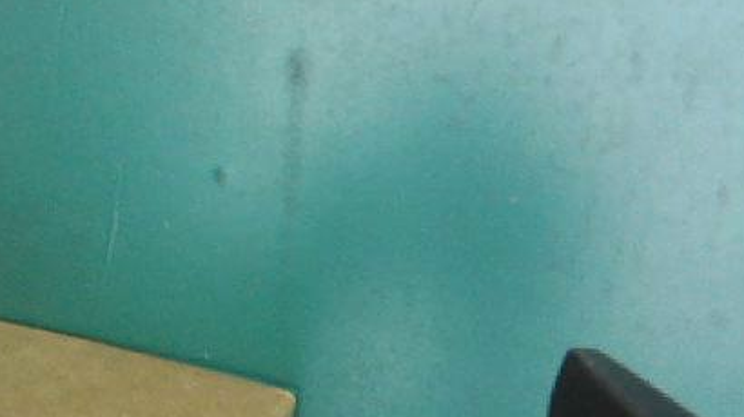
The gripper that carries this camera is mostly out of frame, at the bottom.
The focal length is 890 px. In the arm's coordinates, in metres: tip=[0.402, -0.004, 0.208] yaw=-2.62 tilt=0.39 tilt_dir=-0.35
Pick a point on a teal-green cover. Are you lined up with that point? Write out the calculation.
Teal-green cover: pixel (391, 51)
Going straight down, the gripper lands at: (366, 259)
Offset right in the picture ≈ 0.004 m
Offset up in the picture ≈ 0.058 m
Picture right, in the arm's axes = (cos(yaw), sin(yaw)) = (cos(-2.62), sin(-2.62)) = (-0.867, -0.498)
Picture up, in the arm's axes = (-sin(yaw), cos(yaw)) = (0.498, -0.867)
Move = offset right × picture right + offset up × picture up = 0.004 × (-0.867, -0.498) + 0.058 × (0.498, -0.867) = (0.025, -0.052) m
Target = tip + move = (0.402, -0.004) + (0.025, -0.052) = (0.427, -0.056) m
Length of the move = √(0.025² + (-0.052)²) = 0.058 m
Lined up (within 0.02 m)? 0.058 ≥ 0.02, so no
